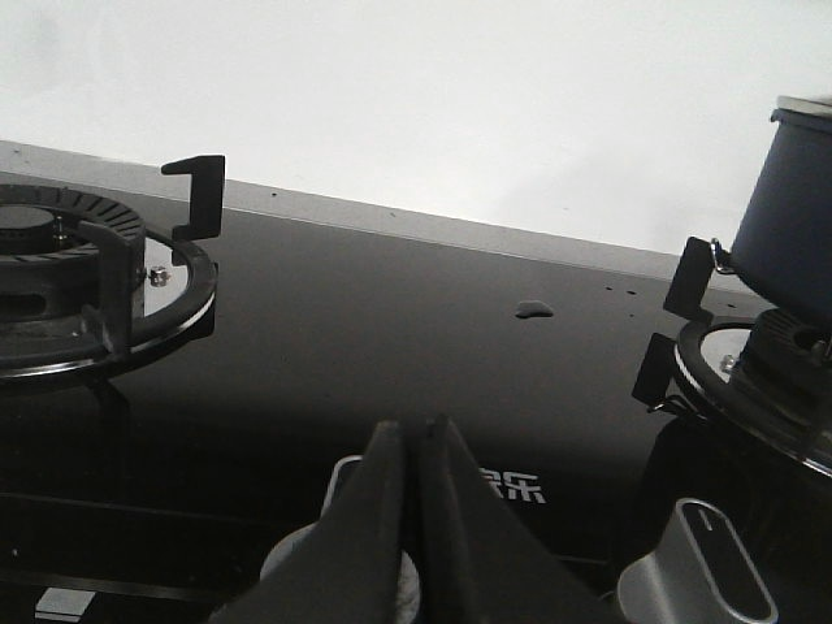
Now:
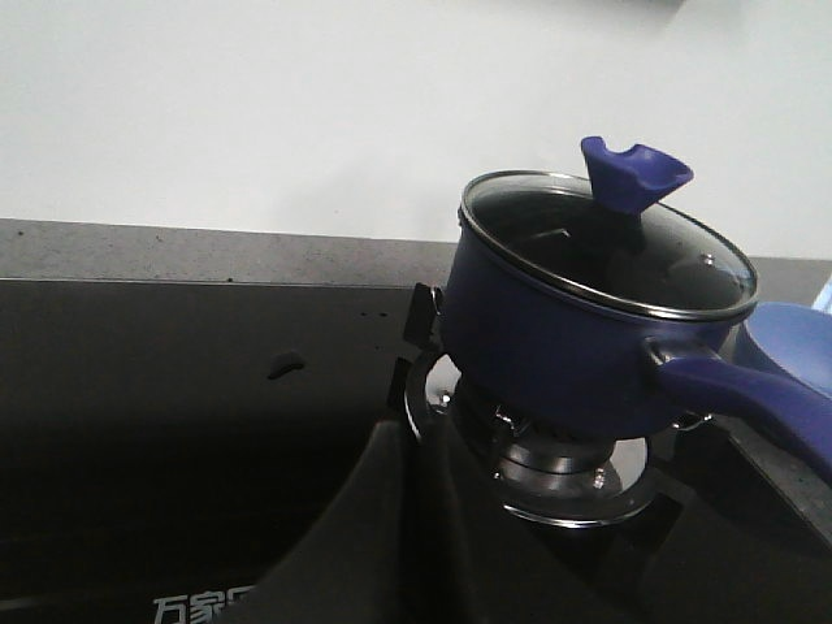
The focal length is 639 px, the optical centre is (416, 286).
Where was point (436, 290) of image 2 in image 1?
[716, 245]
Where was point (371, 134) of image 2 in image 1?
[613, 124]
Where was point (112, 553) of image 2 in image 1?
[378, 422]
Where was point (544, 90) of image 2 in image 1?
[810, 85]
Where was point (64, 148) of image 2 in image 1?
[323, 120]
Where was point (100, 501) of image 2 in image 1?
[362, 380]
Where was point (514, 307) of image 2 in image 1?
out of view
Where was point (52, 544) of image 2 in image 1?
[317, 404]
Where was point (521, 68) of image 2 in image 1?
[787, 59]
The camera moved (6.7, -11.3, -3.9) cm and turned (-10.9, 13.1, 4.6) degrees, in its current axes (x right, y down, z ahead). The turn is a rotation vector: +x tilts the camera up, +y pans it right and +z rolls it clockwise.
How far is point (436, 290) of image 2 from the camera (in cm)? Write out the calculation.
In image 1: (716, 245)
Lens distortion: small
Corrected for the turn = (716, 245) rotated by (10.9, -13.1, -4.6) degrees = (550, 110)
Shift in y = 110 - 290 = -180 px
Pixels from centre = 110 - 286 = -176 px
Depth = (focal length · move down - pixels from centre · move ahead) / shift = (639 · (-11.3) - (-176) · (-3.9)) / (-180) = (-7220.7 - 686.4) / (-180) = -7907.1 / (-180) = 43.9 cm
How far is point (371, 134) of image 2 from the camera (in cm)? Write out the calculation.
In image 1: (613, 124)
Lens distortion: small
Corrected for the turn = (613, 124) rotated by (10.9, -13.1, -4.6) degrees = (450, -14)
Shift in y = -14 - 134 = -148 px
Pixels from centre = -14 - 286 = -300 px
Depth = (focal length · move down - pixels from centre · move ahead) / shift = (639 · (-11.3) - (-300) · (-3.9)) / (-148) = (-7220.7 - 1170) / (-148) = -8390.7 / (-148) = 56.7 cm
